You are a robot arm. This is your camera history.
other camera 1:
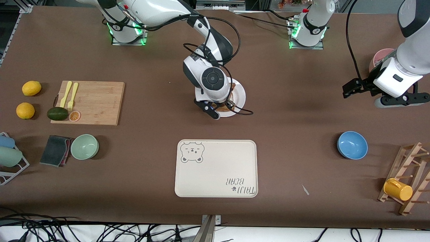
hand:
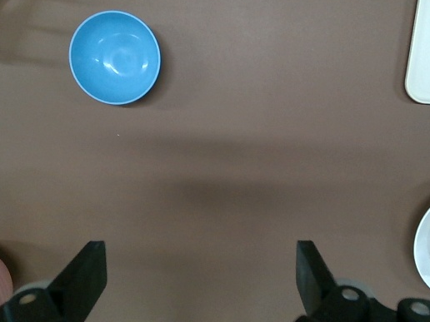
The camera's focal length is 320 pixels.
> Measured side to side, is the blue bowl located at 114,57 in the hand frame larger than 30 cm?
no
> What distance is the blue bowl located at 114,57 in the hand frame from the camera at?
50.5 cm
